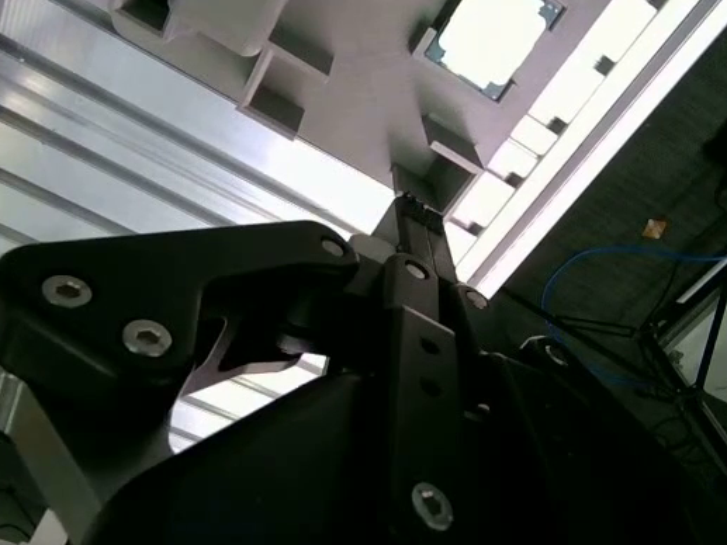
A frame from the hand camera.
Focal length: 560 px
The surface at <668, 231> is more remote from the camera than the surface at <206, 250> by 108.8 centimeters.
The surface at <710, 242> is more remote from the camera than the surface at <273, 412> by 111.9 centimeters.
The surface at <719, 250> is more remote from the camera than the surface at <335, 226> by 85.4 centimeters.
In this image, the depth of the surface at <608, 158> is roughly 32.9 centimeters.
